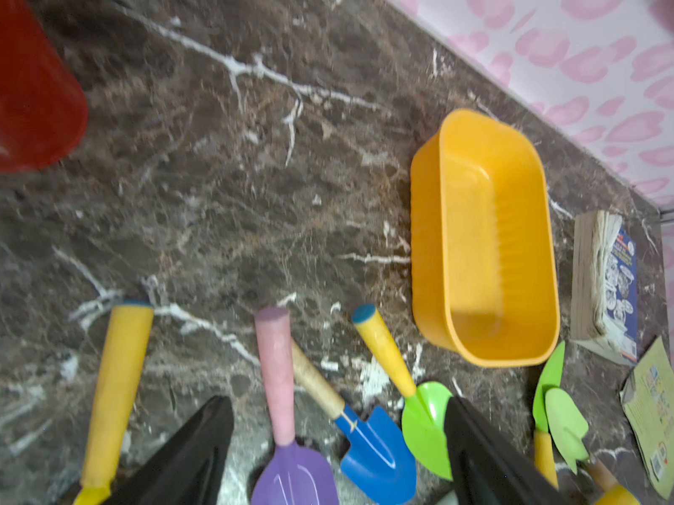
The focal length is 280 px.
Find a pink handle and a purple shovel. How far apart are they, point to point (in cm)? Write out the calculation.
Pink handle: pixel (272, 320), depth ~ 21.6 cm
Purple shovel: pixel (297, 481), depth ~ 23.1 cm
Difference across the image ~ 12.8 cm
Depth difference = 23.1 - 21.6 = 1.5 cm
Straight-line distance = sqrt(difference across the image**2 + depth difference**2) = sqrt(12.8**2 + 1.5**2) = 12.9 cm
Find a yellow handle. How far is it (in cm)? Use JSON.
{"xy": [367, 320], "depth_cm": 24.7}
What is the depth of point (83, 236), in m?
0.20
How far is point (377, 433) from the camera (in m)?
0.27
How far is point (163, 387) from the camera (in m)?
0.21
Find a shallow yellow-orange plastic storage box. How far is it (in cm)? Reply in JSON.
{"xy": [482, 253], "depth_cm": 36.7}
